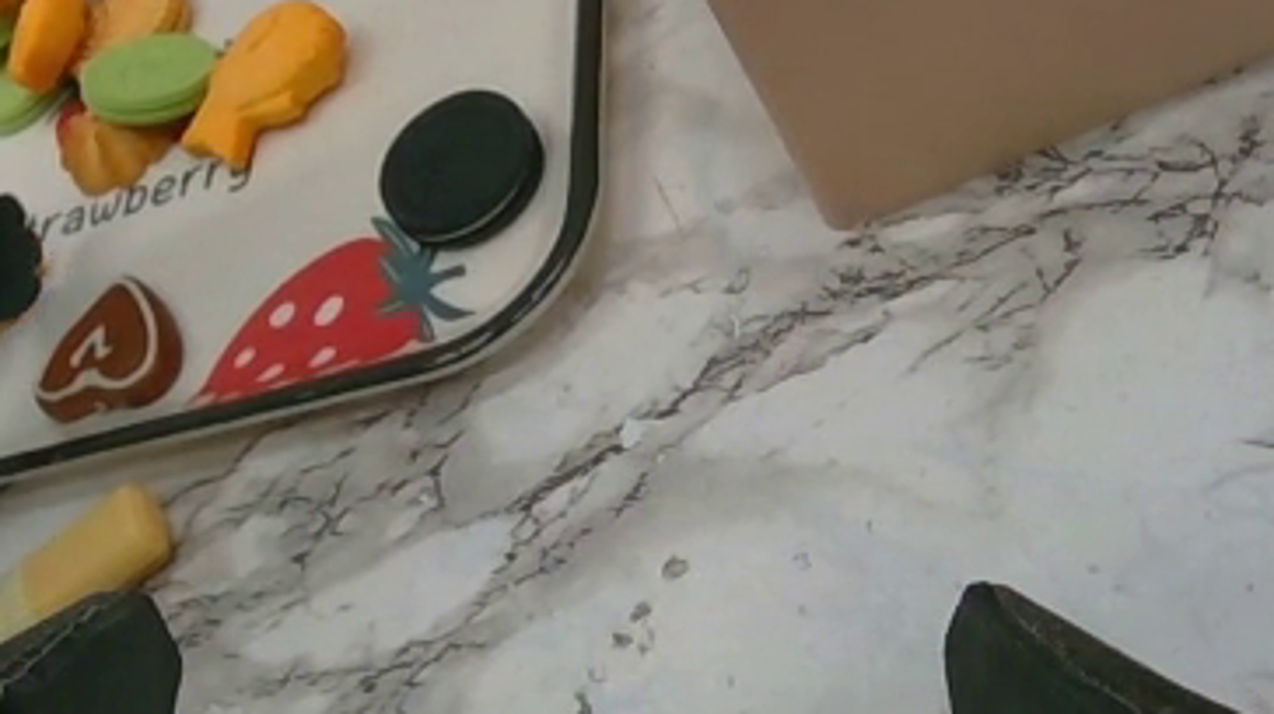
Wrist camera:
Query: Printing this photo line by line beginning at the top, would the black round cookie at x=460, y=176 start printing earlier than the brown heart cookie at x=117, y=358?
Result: yes
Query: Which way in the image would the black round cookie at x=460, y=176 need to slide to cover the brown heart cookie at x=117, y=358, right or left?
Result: left
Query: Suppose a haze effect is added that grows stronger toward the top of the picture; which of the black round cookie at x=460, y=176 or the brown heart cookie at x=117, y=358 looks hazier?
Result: the black round cookie
